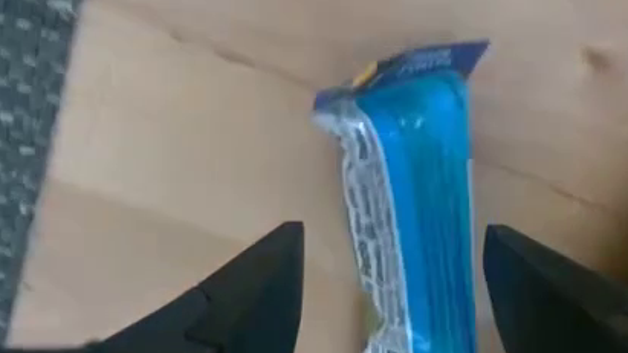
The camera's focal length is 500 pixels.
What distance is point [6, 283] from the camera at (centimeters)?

13.3 centimeters

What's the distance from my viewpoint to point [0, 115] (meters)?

0.118 meters

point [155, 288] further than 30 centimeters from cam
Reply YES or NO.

NO

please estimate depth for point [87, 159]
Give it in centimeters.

12.3 centimeters

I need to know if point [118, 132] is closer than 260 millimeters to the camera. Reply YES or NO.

YES

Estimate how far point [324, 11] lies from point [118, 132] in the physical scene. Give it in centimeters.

5.6 centimeters

